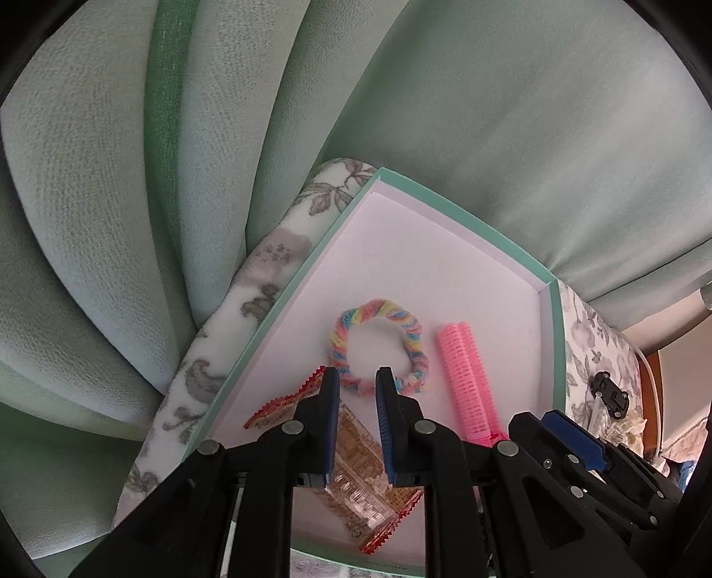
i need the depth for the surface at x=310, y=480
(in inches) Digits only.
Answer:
2.6
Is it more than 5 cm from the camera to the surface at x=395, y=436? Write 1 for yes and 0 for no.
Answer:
1
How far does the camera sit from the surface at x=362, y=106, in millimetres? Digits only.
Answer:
217
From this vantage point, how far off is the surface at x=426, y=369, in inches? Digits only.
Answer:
6.7
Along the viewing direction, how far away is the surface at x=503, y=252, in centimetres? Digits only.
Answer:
26.0
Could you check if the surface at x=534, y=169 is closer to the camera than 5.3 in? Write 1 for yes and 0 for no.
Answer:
0
